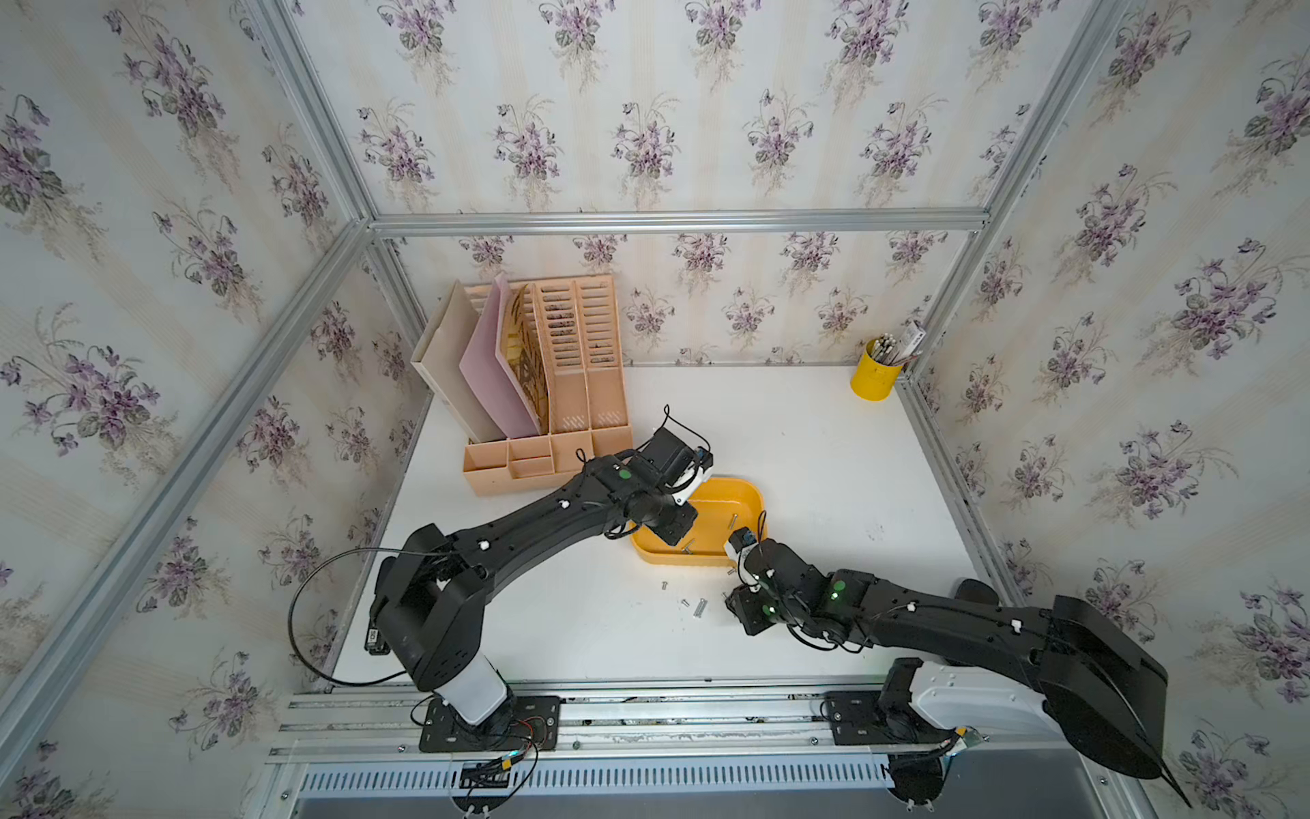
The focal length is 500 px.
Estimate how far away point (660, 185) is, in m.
0.953
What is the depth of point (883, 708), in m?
0.681
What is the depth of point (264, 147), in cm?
73.1
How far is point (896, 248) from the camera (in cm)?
104.8
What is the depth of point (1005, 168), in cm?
90.6
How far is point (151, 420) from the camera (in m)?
0.570
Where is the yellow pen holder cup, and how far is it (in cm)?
(873, 379), 111.5 cm
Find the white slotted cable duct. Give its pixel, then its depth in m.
(310, 786), 0.701 m
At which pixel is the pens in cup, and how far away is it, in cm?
(898, 352), 109.3 cm
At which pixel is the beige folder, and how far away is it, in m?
(441, 353), 0.848 m
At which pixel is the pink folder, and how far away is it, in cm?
(512, 417), 97.4 cm
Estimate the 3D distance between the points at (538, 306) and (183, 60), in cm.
57.7
